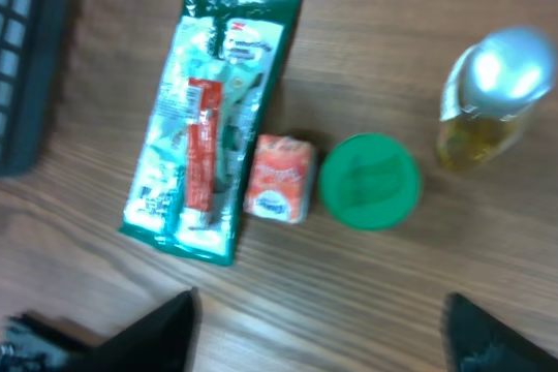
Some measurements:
How wide does the hand have to open to take the green lid at 369,175 (inches)? 2.5
